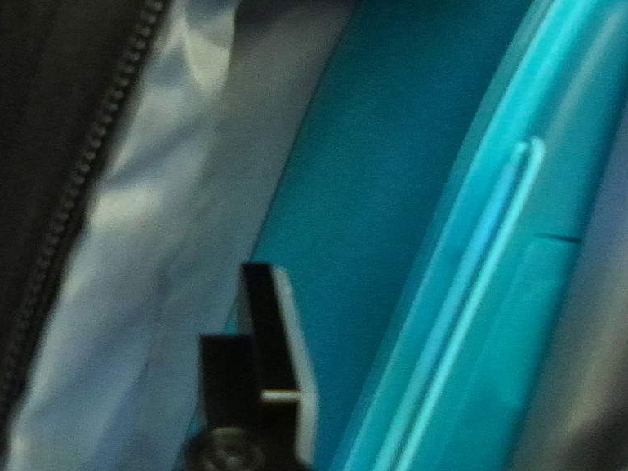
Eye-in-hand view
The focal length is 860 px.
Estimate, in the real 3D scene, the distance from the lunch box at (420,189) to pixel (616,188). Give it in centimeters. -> Roughly 4.6 centimeters.
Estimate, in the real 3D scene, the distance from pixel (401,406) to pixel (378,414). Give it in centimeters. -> Roughly 0.6 centimeters.
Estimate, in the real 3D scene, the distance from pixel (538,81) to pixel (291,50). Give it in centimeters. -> Roughly 7.0 centimeters.
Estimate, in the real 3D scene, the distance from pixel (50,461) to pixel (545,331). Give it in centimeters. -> Roughly 13.1 centimeters.
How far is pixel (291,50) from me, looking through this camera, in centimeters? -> Around 24.4 centimeters.
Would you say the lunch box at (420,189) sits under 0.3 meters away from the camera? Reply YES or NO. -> YES
